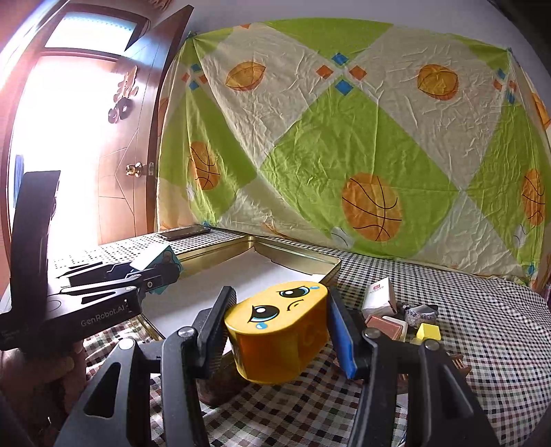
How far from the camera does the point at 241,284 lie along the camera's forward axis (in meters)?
0.320

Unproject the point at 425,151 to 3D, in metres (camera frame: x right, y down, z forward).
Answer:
(0.348, -0.202, 0.379)

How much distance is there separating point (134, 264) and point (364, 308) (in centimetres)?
26.8

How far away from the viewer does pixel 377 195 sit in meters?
0.452

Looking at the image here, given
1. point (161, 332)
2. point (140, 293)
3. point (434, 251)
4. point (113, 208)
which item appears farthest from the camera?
point (113, 208)

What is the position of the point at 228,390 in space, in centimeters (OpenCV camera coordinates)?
(-3.8, 11.9, 13.0)

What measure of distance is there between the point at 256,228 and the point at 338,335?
0.552 metres

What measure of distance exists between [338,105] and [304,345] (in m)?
0.533

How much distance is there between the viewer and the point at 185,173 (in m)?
0.674

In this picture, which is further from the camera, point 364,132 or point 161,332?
point 364,132

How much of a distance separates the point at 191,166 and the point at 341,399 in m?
0.718

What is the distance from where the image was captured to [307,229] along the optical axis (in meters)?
0.569

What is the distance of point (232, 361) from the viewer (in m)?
0.130

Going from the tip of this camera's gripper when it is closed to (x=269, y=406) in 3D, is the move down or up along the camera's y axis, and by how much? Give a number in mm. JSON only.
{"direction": "down", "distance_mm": 98}

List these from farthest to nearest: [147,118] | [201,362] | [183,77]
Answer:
[147,118]
[183,77]
[201,362]

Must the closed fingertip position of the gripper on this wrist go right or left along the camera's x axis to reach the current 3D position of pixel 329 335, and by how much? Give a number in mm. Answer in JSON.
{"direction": "right", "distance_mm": 27}

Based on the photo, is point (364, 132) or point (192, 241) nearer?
point (364, 132)

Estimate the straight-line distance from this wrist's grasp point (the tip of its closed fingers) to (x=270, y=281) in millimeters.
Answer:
215

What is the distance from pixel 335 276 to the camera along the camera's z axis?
0.310 m

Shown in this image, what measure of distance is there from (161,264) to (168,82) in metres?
0.844

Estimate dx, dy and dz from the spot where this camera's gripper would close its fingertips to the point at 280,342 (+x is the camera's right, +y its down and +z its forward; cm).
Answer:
(0.0, 0.5, -5.2)

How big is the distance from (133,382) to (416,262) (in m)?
0.567

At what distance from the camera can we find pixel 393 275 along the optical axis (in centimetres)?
40.0

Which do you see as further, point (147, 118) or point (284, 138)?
point (147, 118)

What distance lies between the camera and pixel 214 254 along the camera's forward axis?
360 mm

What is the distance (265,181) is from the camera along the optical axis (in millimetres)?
578

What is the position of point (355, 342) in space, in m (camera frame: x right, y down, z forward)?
(0.029, 0.040, 0.069)
